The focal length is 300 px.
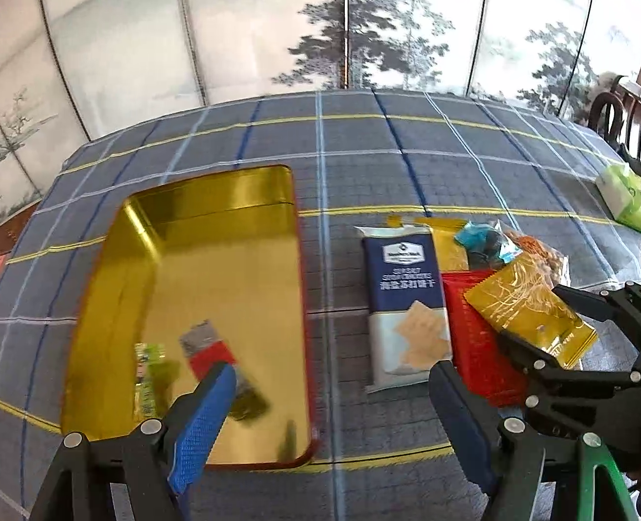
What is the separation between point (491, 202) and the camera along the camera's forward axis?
0.291 meters

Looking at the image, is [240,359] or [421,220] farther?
[421,220]

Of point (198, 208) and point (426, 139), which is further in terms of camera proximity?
point (426, 139)

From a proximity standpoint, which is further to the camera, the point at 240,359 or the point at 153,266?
the point at 153,266

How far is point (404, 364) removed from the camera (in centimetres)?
17.5

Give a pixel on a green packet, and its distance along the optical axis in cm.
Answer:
[146,383], 16.9 cm

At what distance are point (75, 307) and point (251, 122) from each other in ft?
1.152

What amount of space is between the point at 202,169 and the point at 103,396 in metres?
0.282

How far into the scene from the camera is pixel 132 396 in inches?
7.08

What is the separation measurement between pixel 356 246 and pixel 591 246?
0.942ft

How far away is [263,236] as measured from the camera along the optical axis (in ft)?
0.884

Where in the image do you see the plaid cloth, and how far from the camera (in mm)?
[383,157], 343 mm

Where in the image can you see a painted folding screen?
(344, 25)

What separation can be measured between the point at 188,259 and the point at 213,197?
64 mm

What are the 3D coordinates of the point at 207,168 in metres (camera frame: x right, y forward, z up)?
(-0.142, 0.350, 0.117)

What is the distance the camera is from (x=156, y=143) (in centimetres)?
42.0

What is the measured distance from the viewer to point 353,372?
0.624 feet

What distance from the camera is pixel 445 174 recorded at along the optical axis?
0.323 m

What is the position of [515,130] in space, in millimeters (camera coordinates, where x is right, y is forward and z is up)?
(338, 416, 237)

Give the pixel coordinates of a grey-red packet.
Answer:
[209, 351]

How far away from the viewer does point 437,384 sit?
3.68 inches
